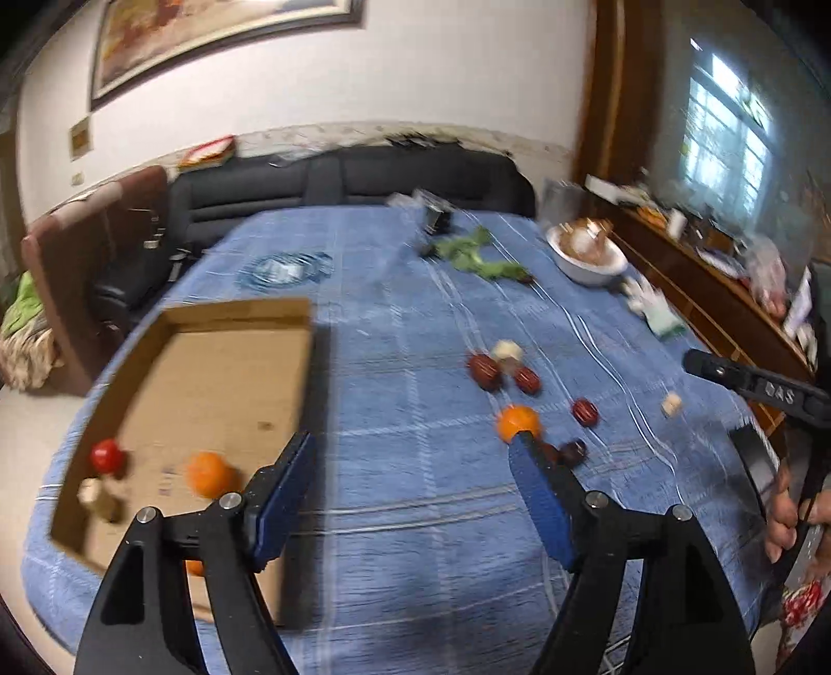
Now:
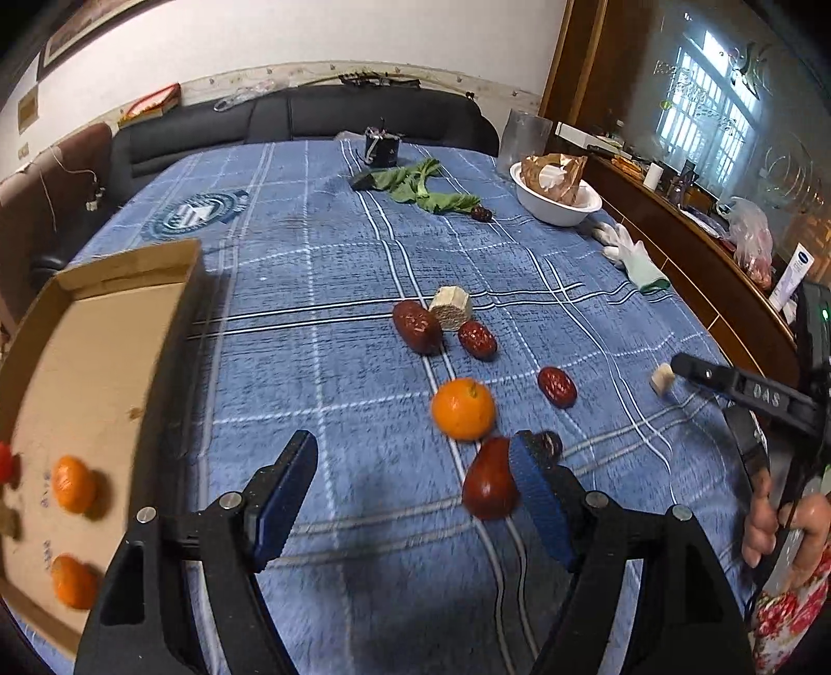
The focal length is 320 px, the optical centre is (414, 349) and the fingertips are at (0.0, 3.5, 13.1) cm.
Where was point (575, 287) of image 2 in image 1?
[602, 338]
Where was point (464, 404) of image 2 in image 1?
[519, 422]
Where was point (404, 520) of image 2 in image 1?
[482, 498]
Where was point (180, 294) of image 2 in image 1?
[305, 340]
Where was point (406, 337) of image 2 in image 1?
[478, 379]
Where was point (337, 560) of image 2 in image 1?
[434, 524]
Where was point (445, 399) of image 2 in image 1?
[509, 418]
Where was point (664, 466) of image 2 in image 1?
[671, 473]
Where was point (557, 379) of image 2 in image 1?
[586, 408]
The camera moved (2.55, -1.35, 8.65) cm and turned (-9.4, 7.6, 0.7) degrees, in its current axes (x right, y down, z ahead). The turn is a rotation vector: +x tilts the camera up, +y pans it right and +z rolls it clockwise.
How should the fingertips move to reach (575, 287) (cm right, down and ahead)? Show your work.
Match in image 1: (602, 338)
Lens distortion: too large to triangulate
Depth by eye ≈ 29.9 cm
Right of the camera ≈ 16.9 cm
Down from the camera ≈ -6.5 cm
Offset = (right, down, depth) − fingertips = (16.9, -6.5, 29.9) − (0.0, 3.5, 13.1) = (16.9, -10.0, 16.8) cm
Would the fingertips close on that exact spot? no
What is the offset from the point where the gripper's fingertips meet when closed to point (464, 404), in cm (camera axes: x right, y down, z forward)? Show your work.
Match in image 1: (519, 422)
Lens distortion: too large to triangulate
Depth by eye ≈ 16.5 cm
Right of the camera = (x − centre x) × depth ÷ focal length = (464 − 414) × 16.5 ÷ 320 = 2.6 cm
Down from the camera = (y − centre y) × depth ÷ focal length = (404 − 349) × 16.5 ÷ 320 = 2.8 cm
Offset = (right, down, depth) − fingertips = (2.6, 2.8, 16.5) − (0.0, 3.5, 13.1) = (2.6, -0.7, 3.4) cm
Would the fingertips close on that exact spot? no
